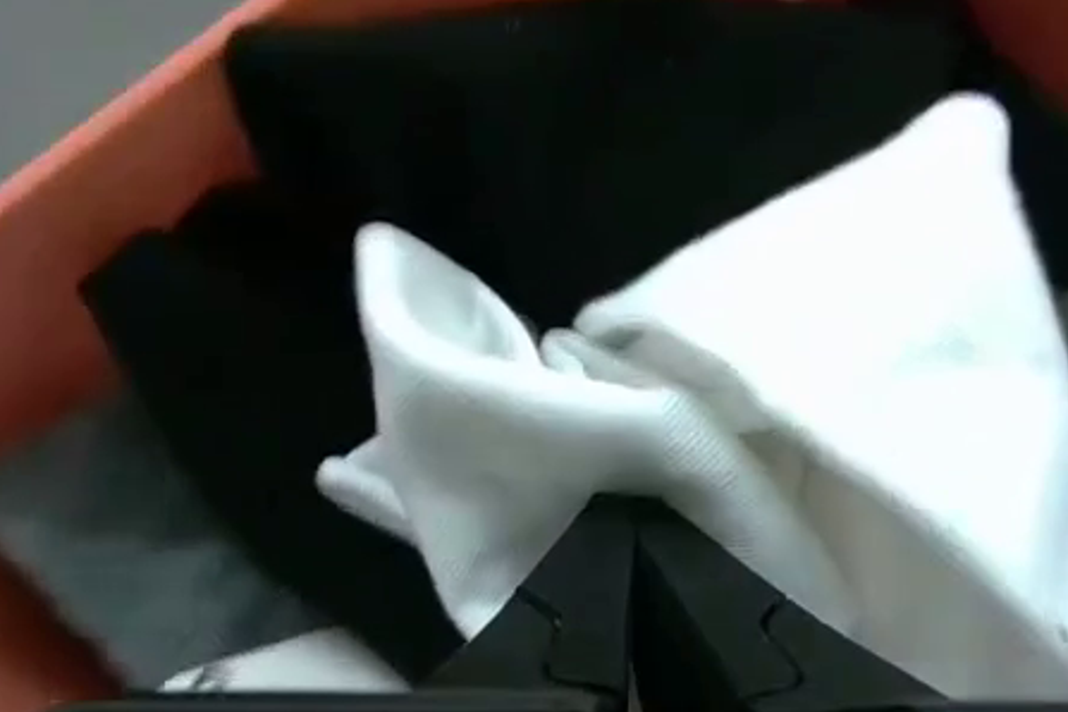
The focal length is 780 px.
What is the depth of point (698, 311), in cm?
8.3
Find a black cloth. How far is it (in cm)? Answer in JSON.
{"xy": [565, 130], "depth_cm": 9.6}
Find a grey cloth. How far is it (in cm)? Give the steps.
Location: (87, 510)
Endpoints: (36, 441), (220, 655)
Size in the image = sqrt((220 - 36)^2 + (655 - 441)^2) = 282 px
Real size: about 3.8 cm
Distance = focal length * real size / size in the image = 780 * 3.8 / 282 = 10.5 cm
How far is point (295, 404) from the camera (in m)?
0.098
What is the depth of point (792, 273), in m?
0.084
